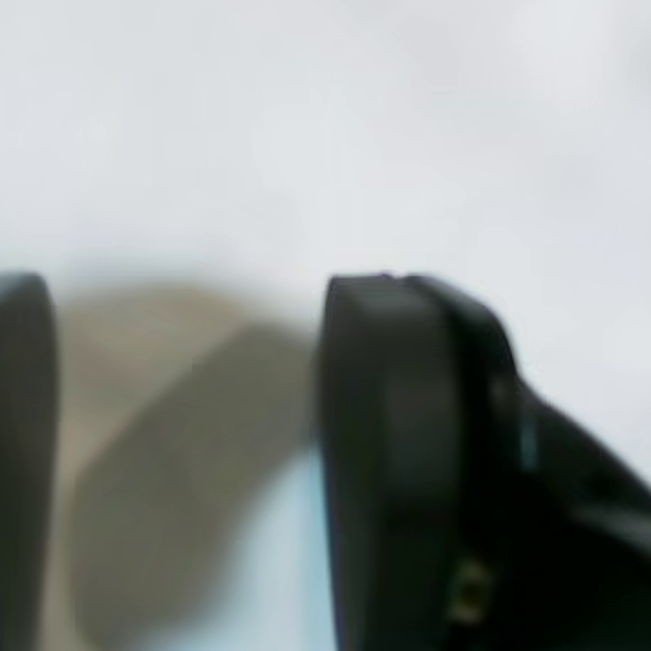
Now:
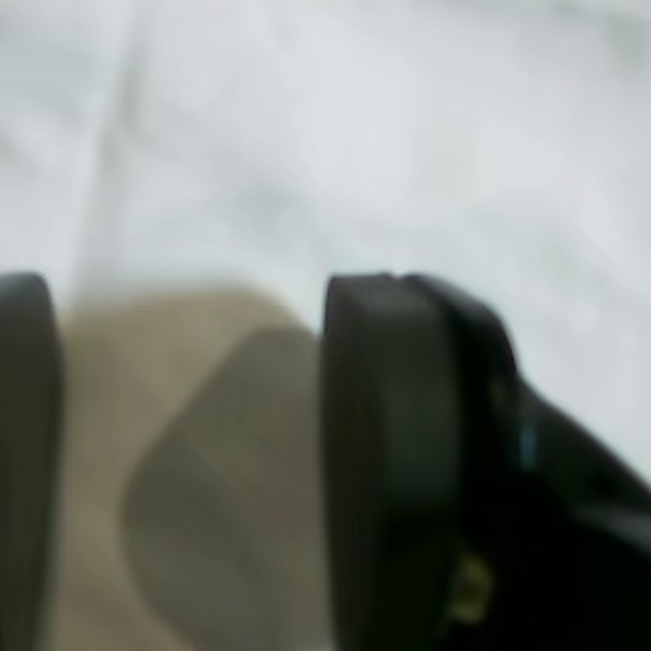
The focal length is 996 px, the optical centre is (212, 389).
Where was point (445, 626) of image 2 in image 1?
on the gripper
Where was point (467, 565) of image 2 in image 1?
on the gripper
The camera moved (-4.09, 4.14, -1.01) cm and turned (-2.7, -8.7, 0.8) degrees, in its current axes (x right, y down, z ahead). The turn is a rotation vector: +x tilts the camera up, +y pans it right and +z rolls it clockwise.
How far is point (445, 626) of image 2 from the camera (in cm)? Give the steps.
Same point in image 1: it moves with the camera, so can't triangulate
Depth ≈ 9.4 cm
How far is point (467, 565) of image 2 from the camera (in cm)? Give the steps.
Same point in image 1: it moves with the camera, so can't triangulate
Depth ≈ 9.1 cm
